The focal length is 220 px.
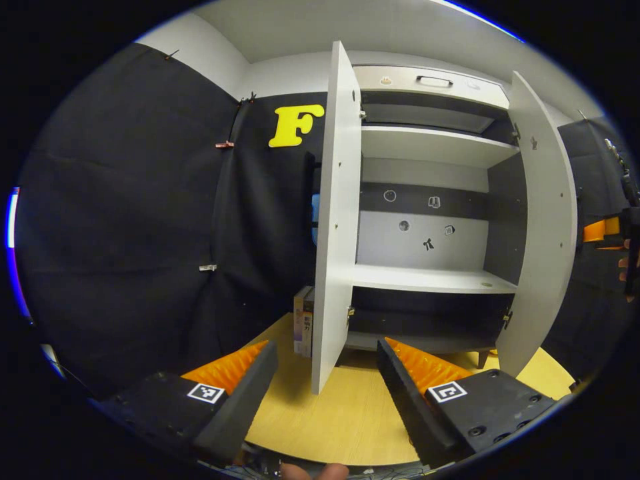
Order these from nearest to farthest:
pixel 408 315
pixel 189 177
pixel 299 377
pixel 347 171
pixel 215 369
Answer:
pixel 215 369, pixel 347 171, pixel 299 377, pixel 408 315, pixel 189 177

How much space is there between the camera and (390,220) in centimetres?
75.0

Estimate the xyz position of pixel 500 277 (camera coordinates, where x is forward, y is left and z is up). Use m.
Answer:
(0.508, -0.595, -0.137)

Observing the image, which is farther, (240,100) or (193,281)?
(240,100)

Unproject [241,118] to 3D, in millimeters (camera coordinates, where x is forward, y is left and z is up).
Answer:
(1005, 467, 814)

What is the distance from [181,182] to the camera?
2.479 feet

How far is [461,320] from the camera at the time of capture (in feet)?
1.97

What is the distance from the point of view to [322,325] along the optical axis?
10.86 inches

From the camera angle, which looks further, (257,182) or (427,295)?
(257,182)

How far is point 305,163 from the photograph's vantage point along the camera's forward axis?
100.0cm

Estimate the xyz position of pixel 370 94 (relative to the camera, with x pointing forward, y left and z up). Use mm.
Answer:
(505, -152, 518)

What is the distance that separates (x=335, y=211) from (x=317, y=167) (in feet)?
2.59

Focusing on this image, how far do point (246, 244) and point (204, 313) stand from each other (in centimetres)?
47.2

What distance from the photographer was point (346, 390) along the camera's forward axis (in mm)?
442

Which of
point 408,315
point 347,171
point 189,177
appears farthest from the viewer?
point 189,177

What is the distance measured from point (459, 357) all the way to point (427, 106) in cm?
98.7

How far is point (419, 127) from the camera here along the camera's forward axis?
2.222 ft

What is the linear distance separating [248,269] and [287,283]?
0.718 ft

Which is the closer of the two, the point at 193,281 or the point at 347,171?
the point at 347,171

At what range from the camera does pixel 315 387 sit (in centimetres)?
29.4

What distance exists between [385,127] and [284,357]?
858 mm

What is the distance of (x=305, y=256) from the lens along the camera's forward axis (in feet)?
3.36

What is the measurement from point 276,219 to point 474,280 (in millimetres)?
894
